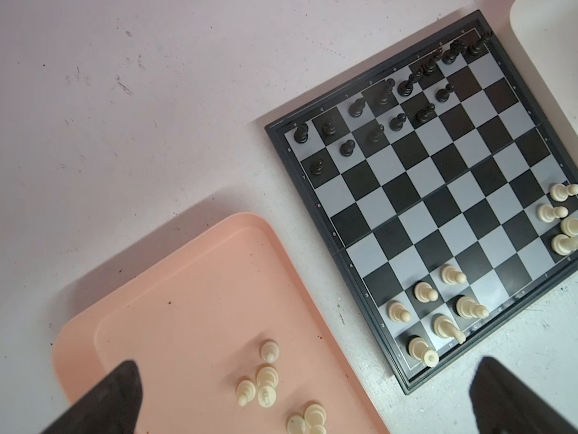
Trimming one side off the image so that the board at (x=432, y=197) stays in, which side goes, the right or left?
left

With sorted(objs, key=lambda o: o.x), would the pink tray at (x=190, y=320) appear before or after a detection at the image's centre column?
before

